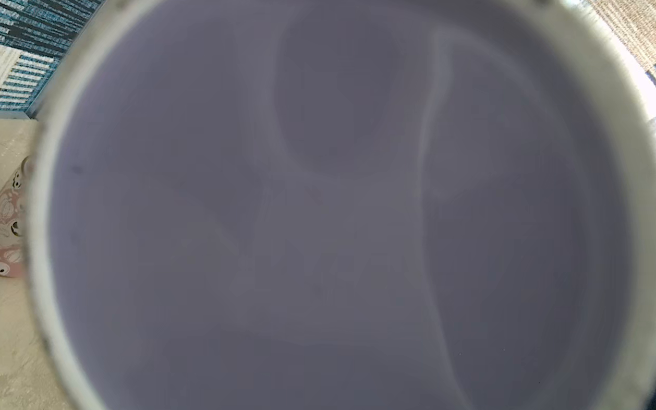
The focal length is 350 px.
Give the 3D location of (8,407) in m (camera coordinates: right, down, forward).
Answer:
(-0.299, 0.179, 0.288)

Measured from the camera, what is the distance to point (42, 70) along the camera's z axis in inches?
21.88

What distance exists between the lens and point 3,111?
0.54m

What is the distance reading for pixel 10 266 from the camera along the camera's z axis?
344 millimetres

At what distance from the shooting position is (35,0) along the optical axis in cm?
45.0

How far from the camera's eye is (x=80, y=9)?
0.53 meters

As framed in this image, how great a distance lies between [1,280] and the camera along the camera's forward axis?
34.8 cm

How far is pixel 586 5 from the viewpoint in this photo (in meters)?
0.63

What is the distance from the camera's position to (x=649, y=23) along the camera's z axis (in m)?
0.64

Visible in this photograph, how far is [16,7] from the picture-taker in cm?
43.4
